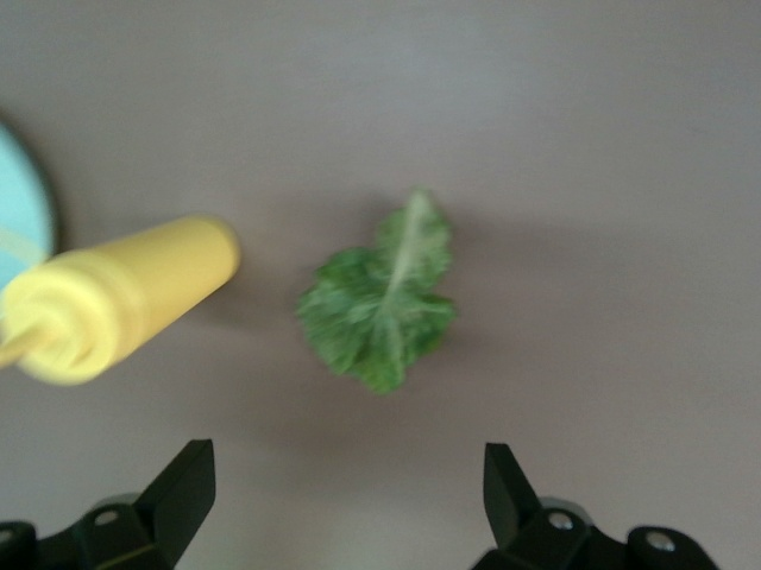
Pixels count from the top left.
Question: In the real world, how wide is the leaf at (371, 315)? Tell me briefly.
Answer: The width across the leaf at (371, 315) works out to 13.0 cm.

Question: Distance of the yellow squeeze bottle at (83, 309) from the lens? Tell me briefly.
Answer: From the viewpoint of this photo, the yellow squeeze bottle at (83, 309) is 21.7 cm away.

